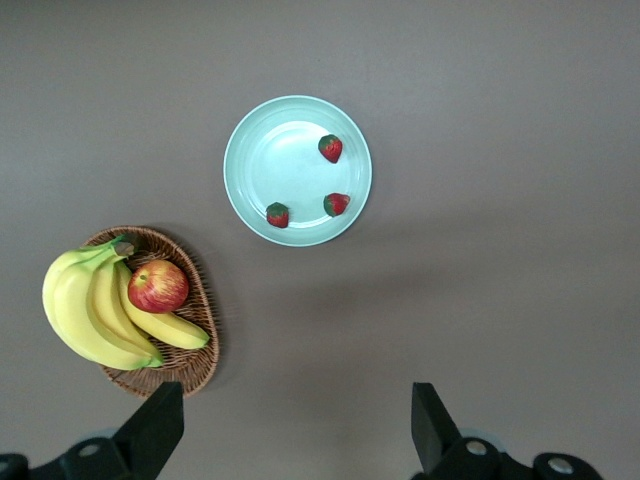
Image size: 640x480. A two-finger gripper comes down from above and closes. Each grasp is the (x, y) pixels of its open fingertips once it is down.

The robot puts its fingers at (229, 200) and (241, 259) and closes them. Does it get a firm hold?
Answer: No

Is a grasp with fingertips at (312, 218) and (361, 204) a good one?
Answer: No

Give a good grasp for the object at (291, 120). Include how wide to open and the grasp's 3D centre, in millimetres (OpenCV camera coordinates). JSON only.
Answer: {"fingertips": [[273, 192], [285, 253]], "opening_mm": 88, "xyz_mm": [-61, -30, 546]}

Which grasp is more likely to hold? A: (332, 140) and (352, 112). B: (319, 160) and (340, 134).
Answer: B

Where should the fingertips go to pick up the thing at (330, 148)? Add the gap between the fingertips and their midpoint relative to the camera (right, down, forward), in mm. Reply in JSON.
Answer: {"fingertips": [[317, 164], [343, 131]], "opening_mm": 55, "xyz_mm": [10, -129, 518]}

